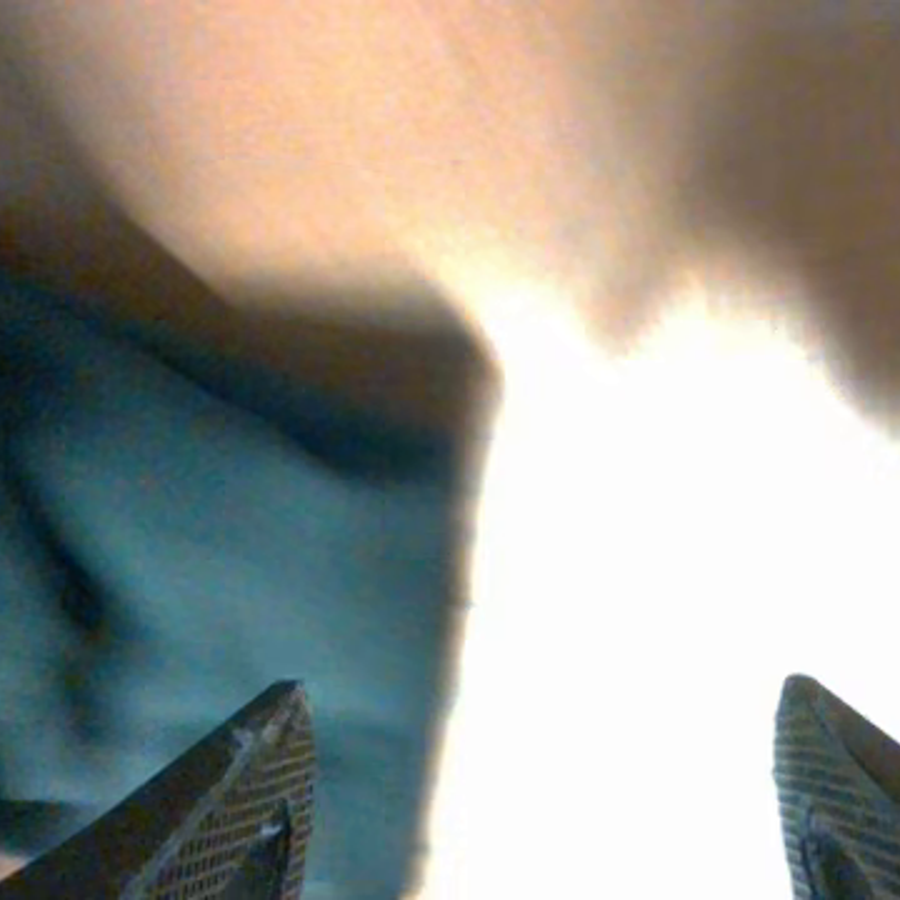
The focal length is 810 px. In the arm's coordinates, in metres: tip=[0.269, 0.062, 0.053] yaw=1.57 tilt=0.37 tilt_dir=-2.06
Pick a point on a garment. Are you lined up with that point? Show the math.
Garment: pixel (86, 533)
Where the gripper would land: (653, 541)
Error right in the picture: about -0.133 m
Error up in the picture: about -0.012 m
Picture right, in the arm's axes = (cos(yaw), sin(yaw)) = (cos(1.57), sin(1.57)) = (0.001, 1.000)
Picture up, in the arm's axes = (-sin(yaw), cos(yaw)) = (-1.000, 0.001)
Move = error right * picture right + error up * picture up = -0.133 * (0.001, 1.000) + (-0.012) * (-1.000, 0.001) = (0.012, -0.133) m
Goal = tip + move = (0.269, 0.062) + (0.012, -0.133) = (0.281, -0.071) m
Length of the move = sqrt(0.012^2 + (-0.133)^2) = 0.134 m
Lined up (within 0.02 m)? 0.134 >= 0.02, so no
